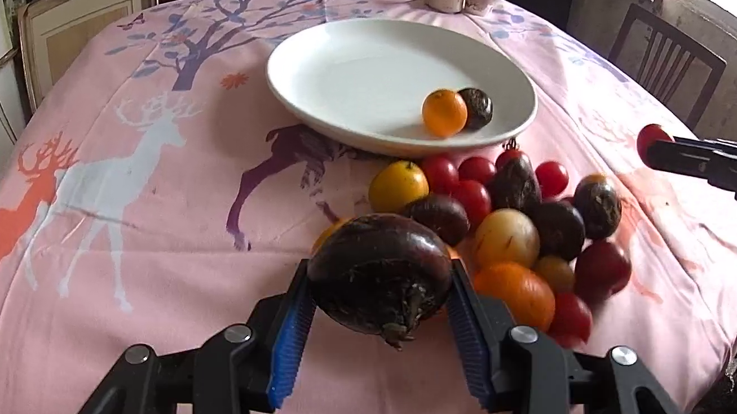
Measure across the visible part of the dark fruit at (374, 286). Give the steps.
Real size ≈ 4.1 cm
Opposite edges: (356, 331), (403, 216)
Apparent size = √((403 - 356)² + (331 - 216)²) = 124 px
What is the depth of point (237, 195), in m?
0.227
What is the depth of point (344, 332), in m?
0.166
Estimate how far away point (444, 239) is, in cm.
18.7
